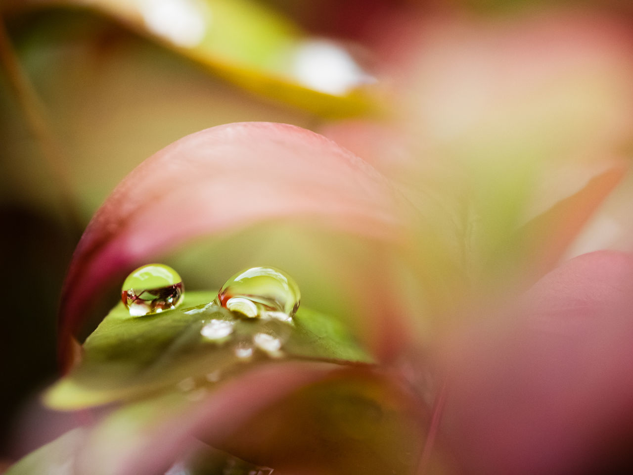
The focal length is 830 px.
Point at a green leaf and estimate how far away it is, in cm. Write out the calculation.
Pixel: (186, 350)
Opposite edges: (44, 396), (343, 327)
Span in pixels = sqrt((343 - 44)^2 + (396 - 327)^2) = 307 px
Physical span: about 1.4 cm
Distance from the camera = focal length * physical span / span in pixels = 830 * 1.4 / 307 = 3.8 cm
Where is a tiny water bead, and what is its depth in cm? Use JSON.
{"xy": [260, 293], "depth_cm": 4.2}
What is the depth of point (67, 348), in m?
0.045
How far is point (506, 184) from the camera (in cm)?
5.4
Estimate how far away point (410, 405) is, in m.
0.046
